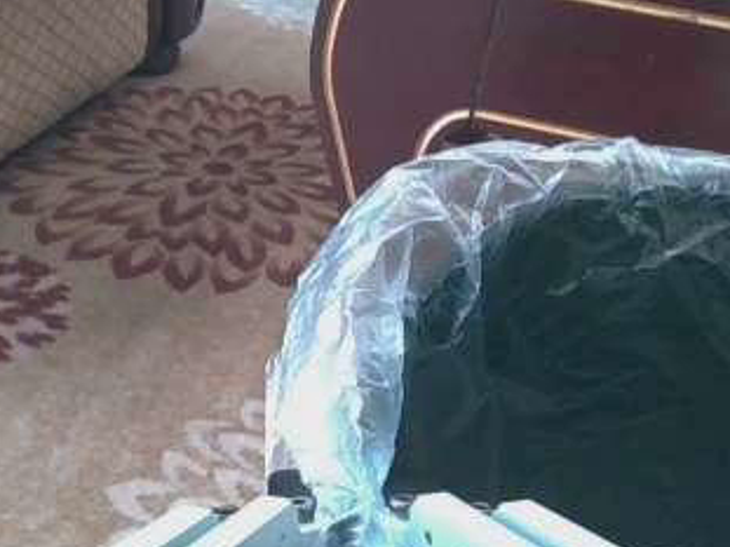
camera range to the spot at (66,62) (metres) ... 1.130
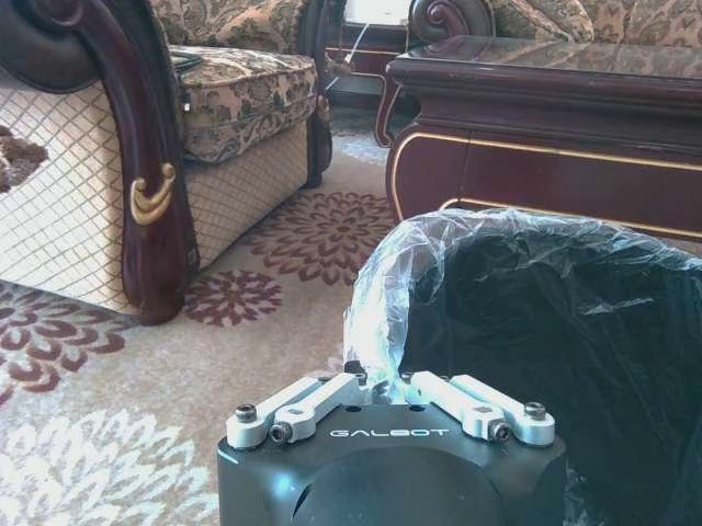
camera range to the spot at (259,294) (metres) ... 0.966
